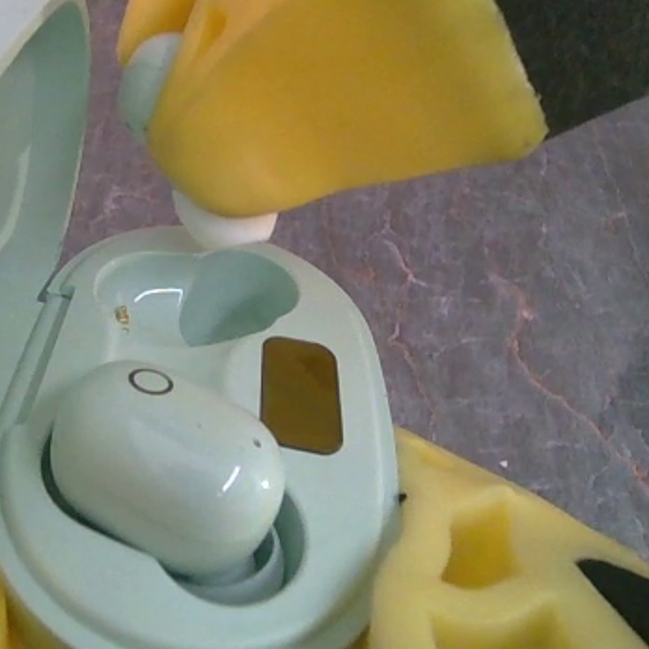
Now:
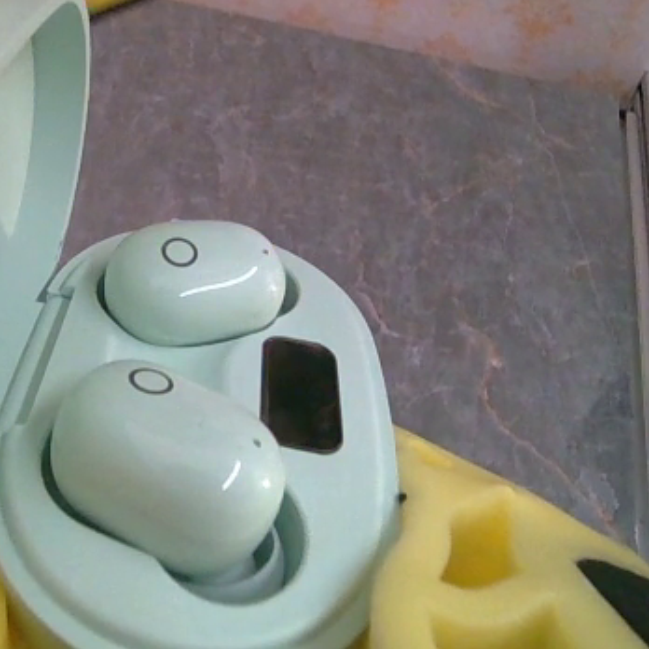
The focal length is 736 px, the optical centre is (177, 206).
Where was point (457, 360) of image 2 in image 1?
[487, 311]
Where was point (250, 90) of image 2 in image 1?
hidden
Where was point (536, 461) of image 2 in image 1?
[568, 415]
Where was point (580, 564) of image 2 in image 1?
on the gripper
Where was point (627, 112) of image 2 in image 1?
out of view
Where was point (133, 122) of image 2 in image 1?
hidden
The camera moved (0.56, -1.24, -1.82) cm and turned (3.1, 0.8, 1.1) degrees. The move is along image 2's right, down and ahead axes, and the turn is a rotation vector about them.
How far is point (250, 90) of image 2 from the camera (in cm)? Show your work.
In image 1: hidden, so can't triangulate
Estimated depth ≈ 63.7 cm
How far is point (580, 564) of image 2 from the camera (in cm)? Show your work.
In image 1: it moves with the camera, so can't triangulate
Estimated depth ≈ 6.1 cm
